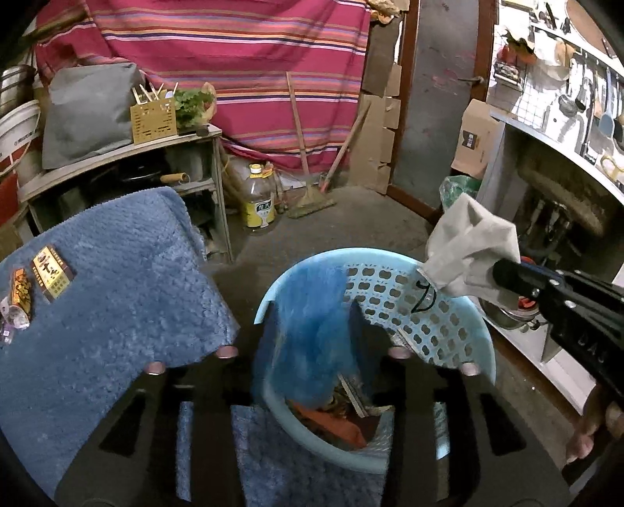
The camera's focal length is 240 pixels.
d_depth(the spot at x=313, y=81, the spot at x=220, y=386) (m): 1.070
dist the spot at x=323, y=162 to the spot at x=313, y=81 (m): 0.531
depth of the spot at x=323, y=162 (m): 1.472
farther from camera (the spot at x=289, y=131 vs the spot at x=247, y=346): spot at x=289, y=131
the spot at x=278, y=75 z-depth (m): 1.024
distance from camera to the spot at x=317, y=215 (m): 1.352
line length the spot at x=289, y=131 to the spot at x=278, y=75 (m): 0.336
